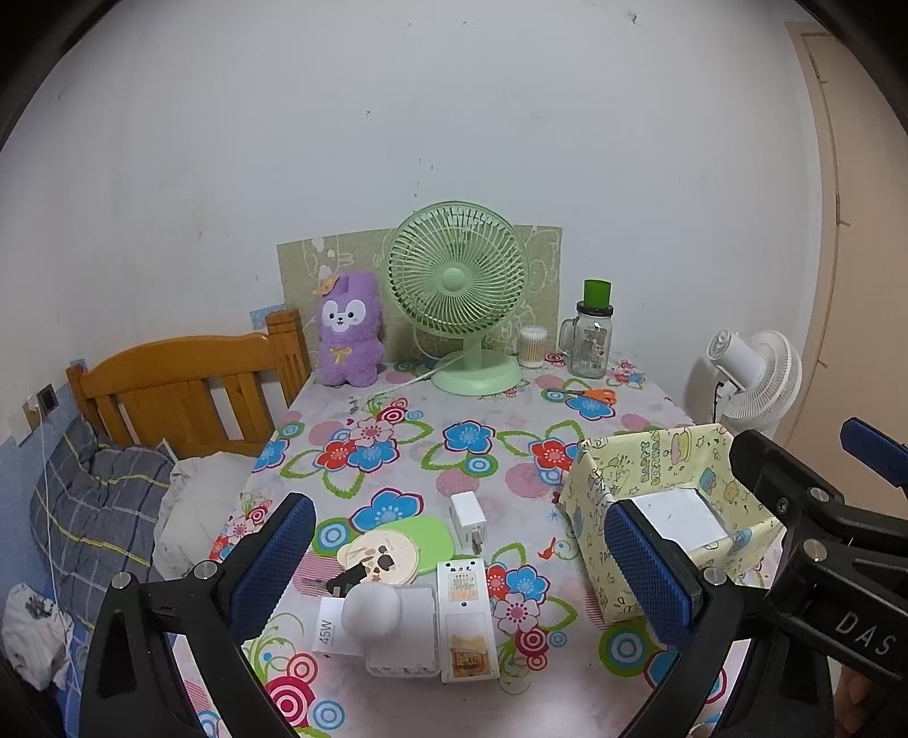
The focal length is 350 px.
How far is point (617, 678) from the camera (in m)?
0.19
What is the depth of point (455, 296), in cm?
48.7
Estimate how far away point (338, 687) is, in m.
0.20
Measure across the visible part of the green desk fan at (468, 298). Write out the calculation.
Real size ≈ 20.2 cm
Opposite edges: (389, 293), (520, 302)
Apparent size = √((520 − 389)² + (302 − 293)²) = 131 px
